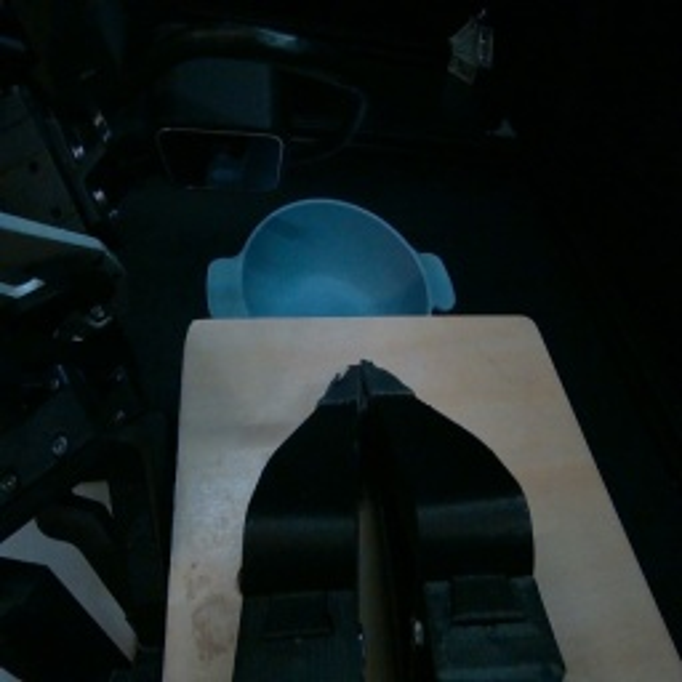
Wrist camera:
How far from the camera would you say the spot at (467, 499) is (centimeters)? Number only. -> 7.5
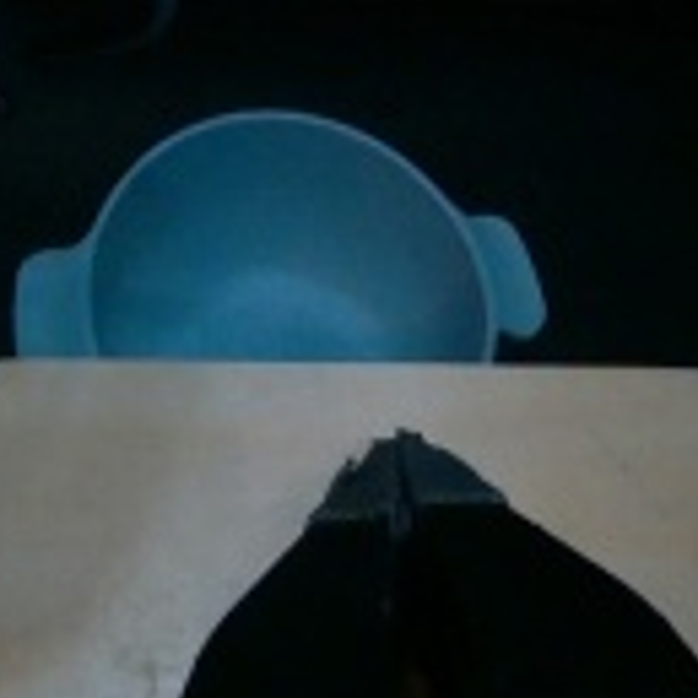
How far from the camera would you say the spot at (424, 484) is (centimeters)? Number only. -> 12.1
